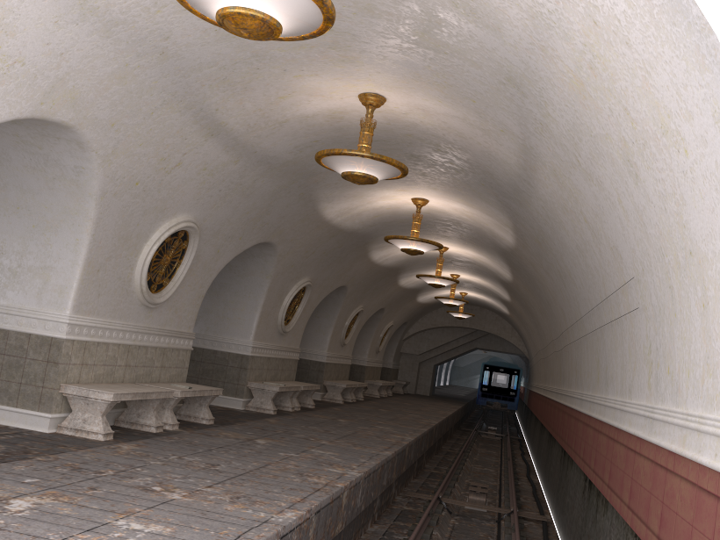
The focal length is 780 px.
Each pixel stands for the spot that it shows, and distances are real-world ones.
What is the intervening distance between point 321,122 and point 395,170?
151 centimetres

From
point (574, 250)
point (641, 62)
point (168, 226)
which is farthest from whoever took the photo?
point (168, 226)

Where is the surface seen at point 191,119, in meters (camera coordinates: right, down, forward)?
(-1.72, -1.53, 8.08)

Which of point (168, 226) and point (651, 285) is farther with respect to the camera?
point (168, 226)

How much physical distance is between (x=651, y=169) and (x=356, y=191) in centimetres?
805

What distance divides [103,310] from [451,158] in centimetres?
462

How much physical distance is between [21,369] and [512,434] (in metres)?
27.1

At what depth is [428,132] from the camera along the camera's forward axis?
30.1 feet

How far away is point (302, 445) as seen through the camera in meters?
10.1

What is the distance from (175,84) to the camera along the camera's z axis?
24.1ft

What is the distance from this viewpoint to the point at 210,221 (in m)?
10.4

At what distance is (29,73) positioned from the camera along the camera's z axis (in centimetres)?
607

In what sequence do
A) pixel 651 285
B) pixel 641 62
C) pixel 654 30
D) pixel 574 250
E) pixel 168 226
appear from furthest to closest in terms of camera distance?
1. pixel 168 226
2. pixel 574 250
3. pixel 651 285
4. pixel 641 62
5. pixel 654 30

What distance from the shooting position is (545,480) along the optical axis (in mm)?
16611

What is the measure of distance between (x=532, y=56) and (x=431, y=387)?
30.1 meters

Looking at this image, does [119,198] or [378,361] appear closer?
[119,198]

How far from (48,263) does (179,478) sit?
118 inches

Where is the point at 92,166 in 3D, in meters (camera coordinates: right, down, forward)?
(-2.56, -0.99, 7.59)

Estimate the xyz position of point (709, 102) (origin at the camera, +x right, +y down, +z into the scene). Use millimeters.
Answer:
(1531, -735, 3398)

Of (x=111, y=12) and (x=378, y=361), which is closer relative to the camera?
(x=111, y=12)

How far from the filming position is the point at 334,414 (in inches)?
632

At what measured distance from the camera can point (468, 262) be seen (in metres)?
19.5

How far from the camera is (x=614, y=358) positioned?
761 cm
